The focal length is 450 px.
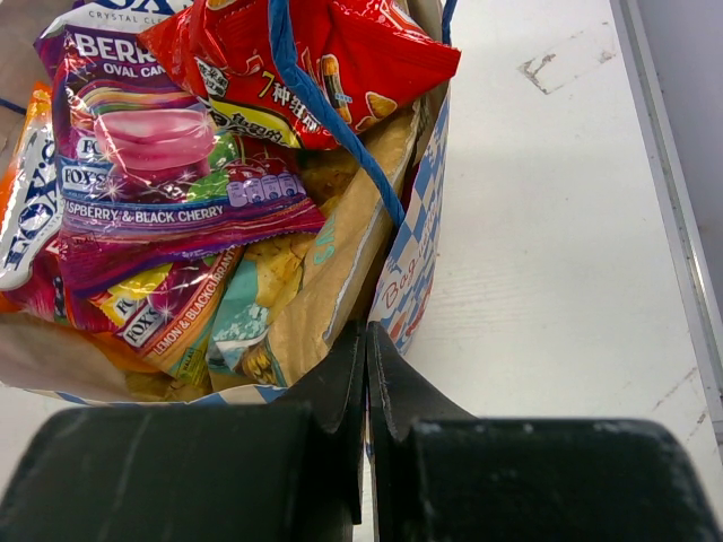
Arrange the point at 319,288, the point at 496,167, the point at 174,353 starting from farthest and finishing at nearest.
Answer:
the point at 496,167 → the point at 174,353 → the point at 319,288

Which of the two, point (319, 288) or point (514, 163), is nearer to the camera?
point (319, 288)

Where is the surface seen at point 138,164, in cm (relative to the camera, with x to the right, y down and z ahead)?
(-10.5, -5.2, 19.9)

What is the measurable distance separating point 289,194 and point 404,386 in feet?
0.478

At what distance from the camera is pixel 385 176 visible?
0.143 metres

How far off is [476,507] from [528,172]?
0.448 meters

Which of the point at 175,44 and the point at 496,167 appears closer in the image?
the point at 175,44

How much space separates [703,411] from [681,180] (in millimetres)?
221

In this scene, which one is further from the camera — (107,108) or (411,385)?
(107,108)

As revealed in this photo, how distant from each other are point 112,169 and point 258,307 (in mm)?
90

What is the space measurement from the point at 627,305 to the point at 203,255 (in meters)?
0.364

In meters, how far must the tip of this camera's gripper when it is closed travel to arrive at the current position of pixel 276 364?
0.037

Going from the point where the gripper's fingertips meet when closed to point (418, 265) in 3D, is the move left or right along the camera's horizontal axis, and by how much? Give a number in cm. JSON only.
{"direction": "right", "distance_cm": 2.2}

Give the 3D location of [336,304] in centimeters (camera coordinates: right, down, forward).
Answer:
(-1.1, 0.8, 14.0)

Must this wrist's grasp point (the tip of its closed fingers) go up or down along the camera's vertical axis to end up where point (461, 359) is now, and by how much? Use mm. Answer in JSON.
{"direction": "down", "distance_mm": 56}

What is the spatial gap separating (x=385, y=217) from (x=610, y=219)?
0.347m

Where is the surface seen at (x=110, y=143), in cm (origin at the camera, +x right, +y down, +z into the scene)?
(-11.7, -6.0, 19.7)

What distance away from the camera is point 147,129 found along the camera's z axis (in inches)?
7.94

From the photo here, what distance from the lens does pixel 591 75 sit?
0.452 meters

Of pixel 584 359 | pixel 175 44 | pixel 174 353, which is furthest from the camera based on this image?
pixel 584 359

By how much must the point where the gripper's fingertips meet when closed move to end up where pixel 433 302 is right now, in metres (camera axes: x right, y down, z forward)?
(0.060, 0.004, 0.266)

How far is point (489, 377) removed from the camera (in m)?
0.396

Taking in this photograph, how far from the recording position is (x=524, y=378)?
0.393 meters

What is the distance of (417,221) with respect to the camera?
0.166 m

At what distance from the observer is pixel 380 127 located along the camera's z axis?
0.174 meters

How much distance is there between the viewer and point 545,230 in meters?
0.421

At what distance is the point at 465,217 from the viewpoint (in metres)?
0.431
